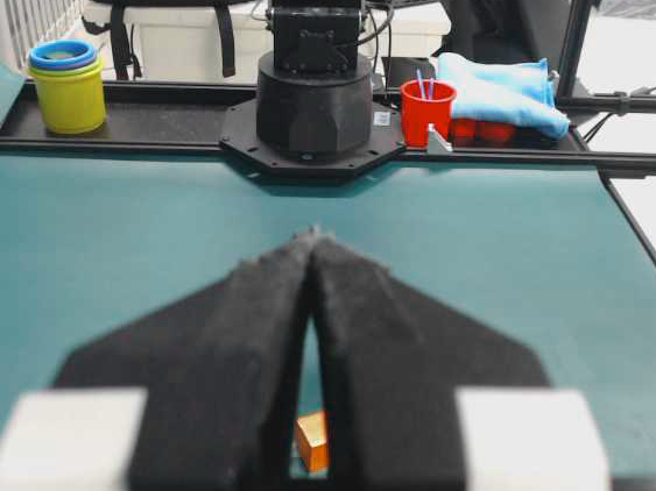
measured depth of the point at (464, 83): 32.9 in.
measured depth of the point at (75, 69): 29.5 in.
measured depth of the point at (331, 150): 27.1 in.
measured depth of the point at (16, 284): 21.8 in.
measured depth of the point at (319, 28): 24.1 in.
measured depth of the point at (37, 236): 24.2 in.
